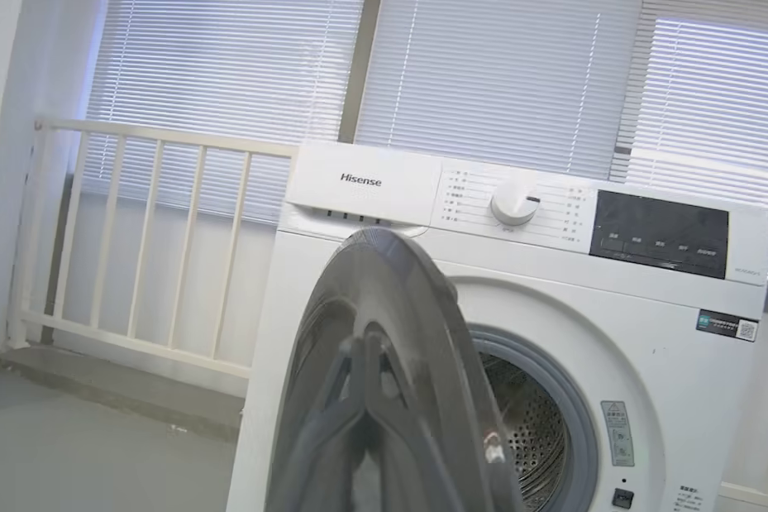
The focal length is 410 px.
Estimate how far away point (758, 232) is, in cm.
43.9
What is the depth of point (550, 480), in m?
0.486
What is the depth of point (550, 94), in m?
1.349
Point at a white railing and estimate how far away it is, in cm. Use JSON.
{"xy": [166, 136], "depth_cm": 137.9}
